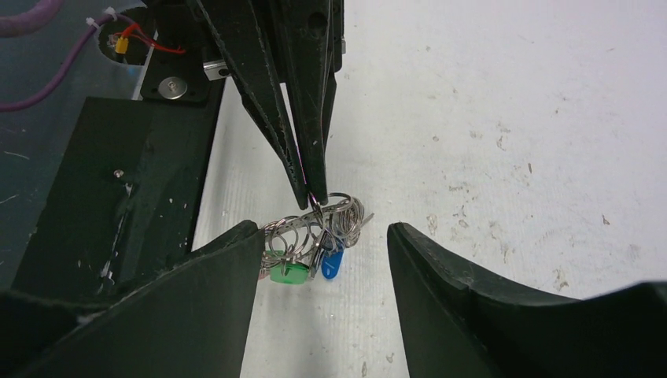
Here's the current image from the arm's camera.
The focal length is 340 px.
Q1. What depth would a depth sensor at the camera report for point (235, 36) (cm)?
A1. about 13.1cm

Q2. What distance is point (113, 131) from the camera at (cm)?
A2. about 34.4cm

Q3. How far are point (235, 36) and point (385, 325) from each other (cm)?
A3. about 25.6cm

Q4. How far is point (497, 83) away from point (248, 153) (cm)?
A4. about 31.7cm

